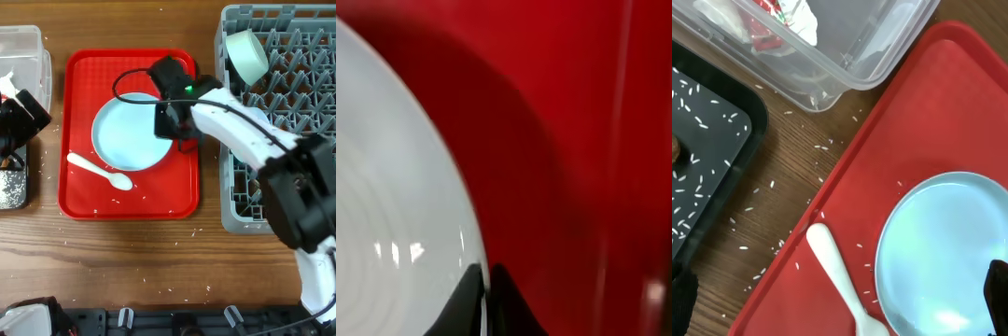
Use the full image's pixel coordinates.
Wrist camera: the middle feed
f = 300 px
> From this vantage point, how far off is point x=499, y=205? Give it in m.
0.116 metres
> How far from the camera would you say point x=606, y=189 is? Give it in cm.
10.8 centimetres
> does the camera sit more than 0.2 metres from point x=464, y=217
No
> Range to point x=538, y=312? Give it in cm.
12.2 centimetres
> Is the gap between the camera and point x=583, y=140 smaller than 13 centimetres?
Yes
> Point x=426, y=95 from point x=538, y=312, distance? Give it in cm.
9.5 centimetres
